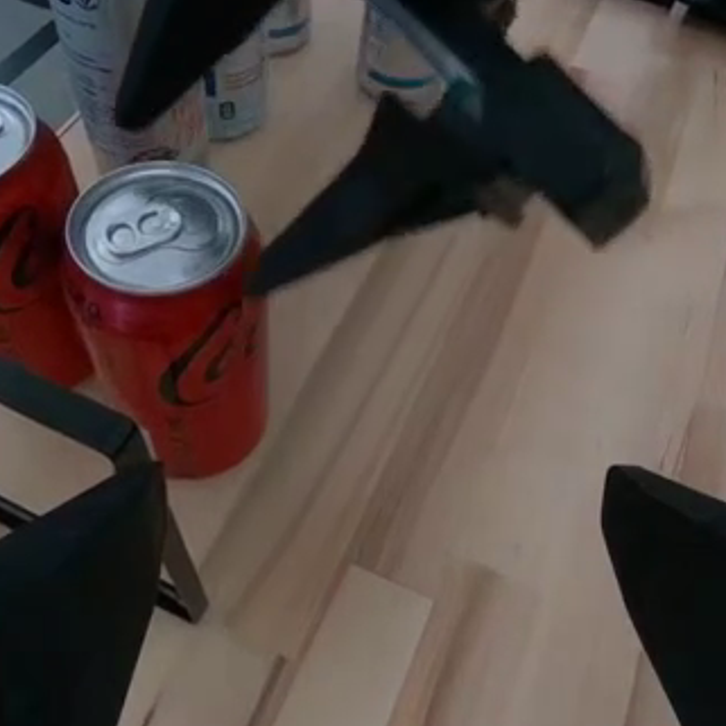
Facing the camera, which way do I nudge the red cola can at (163,247) so it gets nearer the white can at (283,32), my left or right? Answer in JSON. -> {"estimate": "left"}
Would a leftward swipe starting at the red cola can at (163,247), as seen by the camera, head toward the white can at (283,32)? Answer in JSON. -> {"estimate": "no"}
Of the white can at (283,32) and the red cola can at (163,247), is the red cola can at (163,247) the one that isn't nearer the camera? Answer in JSON. -> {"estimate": "no"}
Of the red cola can at (163,247) and the white can at (283,32), is the white can at (283,32) the one that isn't nearer the camera? Answer in JSON. -> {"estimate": "yes"}
